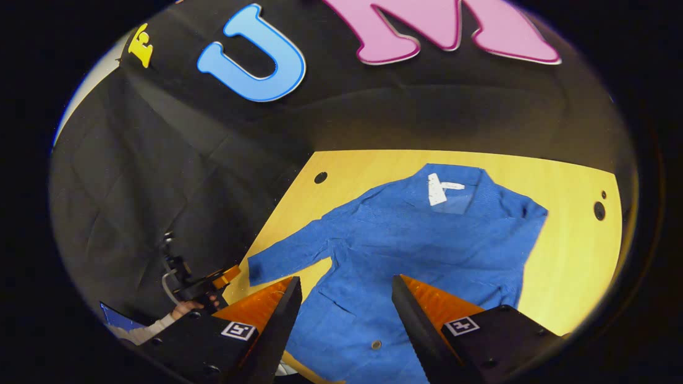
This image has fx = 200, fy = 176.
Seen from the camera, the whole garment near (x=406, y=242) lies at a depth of 399 mm.
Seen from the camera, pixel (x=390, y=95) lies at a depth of 389 mm.
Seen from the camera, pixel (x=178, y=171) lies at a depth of 801 mm.
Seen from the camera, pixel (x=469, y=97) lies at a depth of 292 mm.
